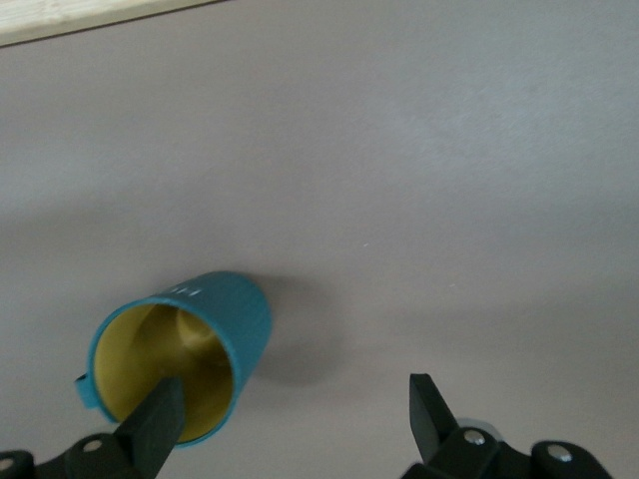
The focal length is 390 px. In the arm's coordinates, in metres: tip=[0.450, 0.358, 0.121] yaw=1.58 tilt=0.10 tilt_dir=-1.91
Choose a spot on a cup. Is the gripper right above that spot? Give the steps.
Cup: at (185, 350)
Where the gripper would land: (321, 310)
Error right in the image ≈ -0.097 m
Error up in the image ≈ -0.027 m
Image right, in the arm's axes = (cos(yaw), sin(yaw)) = (cos(1.58), sin(1.58)) = (-0.009, 1.000)
Image up, in the arm's axes = (-sin(yaw), cos(yaw)) = (-1.000, -0.009)
Move = error right × image right + error up × image up = -0.097 × (-0.009, 1.000) + (-0.027) × (-1.000, -0.009) = (0.028, -0.097) m
New position = tip + move = (0.450, 0.358) + (0.028, -0.097) = (0.478, 0.261) m
Distance to move = √(0.028² + (-0.097)²) = 0.101 m
Lined up (within 0.02 m)? 0.101 ≥ 0.02, so no
